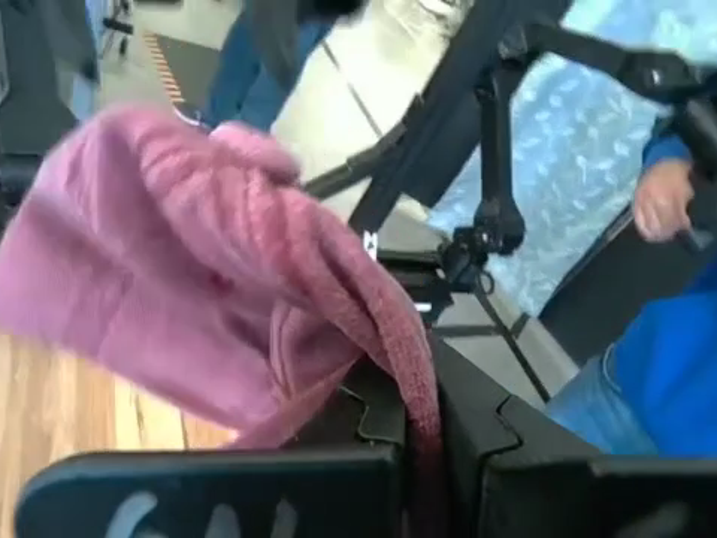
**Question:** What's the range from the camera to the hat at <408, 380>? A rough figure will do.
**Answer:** 8 cm

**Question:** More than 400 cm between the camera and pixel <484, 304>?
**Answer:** Nope

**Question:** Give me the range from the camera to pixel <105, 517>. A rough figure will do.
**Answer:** 4 cm

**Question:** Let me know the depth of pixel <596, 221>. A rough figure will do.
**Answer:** 213 cm

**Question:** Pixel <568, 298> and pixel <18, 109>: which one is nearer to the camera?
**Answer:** Pixel <18, 109>

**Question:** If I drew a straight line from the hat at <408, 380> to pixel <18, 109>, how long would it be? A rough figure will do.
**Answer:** 47 cm

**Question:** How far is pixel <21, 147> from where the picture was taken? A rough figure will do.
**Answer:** 41 cm

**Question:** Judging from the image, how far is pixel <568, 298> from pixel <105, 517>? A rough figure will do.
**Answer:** 247 cm

